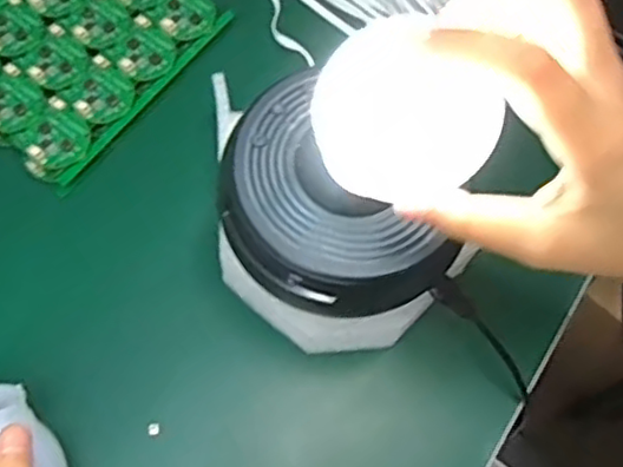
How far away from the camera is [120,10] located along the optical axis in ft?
1.38

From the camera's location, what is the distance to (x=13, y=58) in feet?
1.33

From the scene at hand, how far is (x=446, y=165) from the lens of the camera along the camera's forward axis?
10.53 inches

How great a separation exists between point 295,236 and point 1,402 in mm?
138

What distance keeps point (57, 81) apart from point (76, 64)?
15mm

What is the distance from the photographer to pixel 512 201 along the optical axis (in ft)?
0.88

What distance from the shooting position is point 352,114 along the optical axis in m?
0.26

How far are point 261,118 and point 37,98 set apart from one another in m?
0.16

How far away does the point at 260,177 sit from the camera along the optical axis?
0.30 m

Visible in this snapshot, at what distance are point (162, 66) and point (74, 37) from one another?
0.175 feet

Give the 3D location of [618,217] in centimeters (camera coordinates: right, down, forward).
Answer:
(10.2, -0.6, 25.3)

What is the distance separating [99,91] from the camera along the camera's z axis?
40.0 centimetres

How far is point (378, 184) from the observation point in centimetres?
26.7

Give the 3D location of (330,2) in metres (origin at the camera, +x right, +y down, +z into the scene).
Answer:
(0.011, -0.141, 0.446)

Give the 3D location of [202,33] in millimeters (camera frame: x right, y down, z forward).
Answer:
(-64, -117, 422)

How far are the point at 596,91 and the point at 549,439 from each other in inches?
29.67

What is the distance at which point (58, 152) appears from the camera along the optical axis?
38.6 centimetres
